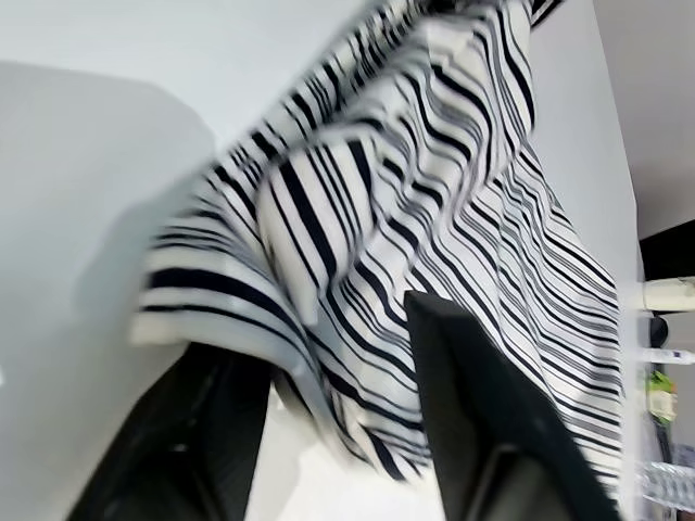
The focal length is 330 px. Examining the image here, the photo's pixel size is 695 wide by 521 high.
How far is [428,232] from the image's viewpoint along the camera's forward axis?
151 mm

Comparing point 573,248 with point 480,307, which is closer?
point 480,307

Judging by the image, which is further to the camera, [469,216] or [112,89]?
[469,216]

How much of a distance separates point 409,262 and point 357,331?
0.042 m

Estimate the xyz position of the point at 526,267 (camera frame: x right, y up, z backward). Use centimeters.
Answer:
(13.2, 0.8, -24.3)

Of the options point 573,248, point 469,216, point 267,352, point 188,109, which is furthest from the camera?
point 573,248

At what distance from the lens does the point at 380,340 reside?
119 millimetres

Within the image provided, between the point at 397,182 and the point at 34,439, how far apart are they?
0.128 meters

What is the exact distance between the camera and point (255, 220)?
0.093 m

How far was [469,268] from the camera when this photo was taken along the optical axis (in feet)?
0.578

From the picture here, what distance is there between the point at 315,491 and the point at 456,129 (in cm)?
15.8

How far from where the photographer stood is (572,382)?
10.73 inches

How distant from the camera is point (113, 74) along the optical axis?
3.27 inches

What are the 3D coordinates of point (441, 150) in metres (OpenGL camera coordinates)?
(0.043, 0.059, -0.151)

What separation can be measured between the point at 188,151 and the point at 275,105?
0.119 ft

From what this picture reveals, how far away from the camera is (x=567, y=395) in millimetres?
266

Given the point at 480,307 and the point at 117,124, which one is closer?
the point at 117,124

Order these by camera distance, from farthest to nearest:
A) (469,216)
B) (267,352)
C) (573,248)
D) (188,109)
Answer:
(573,248), (469,216), (188,109), (267,352)

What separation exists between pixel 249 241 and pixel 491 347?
65mm

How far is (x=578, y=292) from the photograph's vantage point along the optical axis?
30.3 cm

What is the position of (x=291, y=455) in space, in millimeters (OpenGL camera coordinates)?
(-17, -55, -102)

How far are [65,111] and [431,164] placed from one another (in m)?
0.127

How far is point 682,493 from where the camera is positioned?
0.557 metres
